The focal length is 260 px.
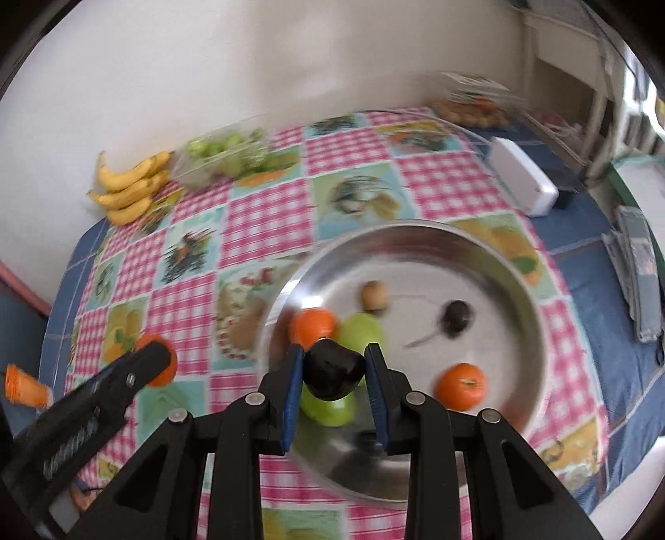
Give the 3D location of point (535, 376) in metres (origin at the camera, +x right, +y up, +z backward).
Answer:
(0.155, -0.069, -0.138)

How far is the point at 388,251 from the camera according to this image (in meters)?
0.235

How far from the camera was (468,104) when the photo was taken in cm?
35.2

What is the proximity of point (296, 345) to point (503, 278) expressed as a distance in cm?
18.1

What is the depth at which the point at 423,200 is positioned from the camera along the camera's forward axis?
0.900ft

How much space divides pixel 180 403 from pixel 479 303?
31.1 centimetres

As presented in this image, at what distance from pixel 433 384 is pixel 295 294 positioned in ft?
0.452

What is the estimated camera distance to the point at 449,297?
212 millimetres

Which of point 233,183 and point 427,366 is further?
point 233,183

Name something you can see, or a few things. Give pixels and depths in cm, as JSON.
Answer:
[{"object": "dark fruit", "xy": [333, 374], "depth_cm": 10.8}, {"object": "bowl", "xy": [491, 258], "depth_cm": 19.1}]

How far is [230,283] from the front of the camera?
10.75 inches

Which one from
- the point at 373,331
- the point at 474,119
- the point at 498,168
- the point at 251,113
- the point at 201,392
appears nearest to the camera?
the point at 373,331

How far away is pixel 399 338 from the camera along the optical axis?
0.678 feet

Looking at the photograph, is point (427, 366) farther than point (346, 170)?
No

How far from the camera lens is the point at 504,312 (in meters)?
0.184

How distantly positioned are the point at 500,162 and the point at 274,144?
0.383 m

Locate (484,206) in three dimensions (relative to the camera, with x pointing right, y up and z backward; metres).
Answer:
(0.183, 0.095, -0.253)

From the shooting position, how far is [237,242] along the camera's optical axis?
11.88 inches
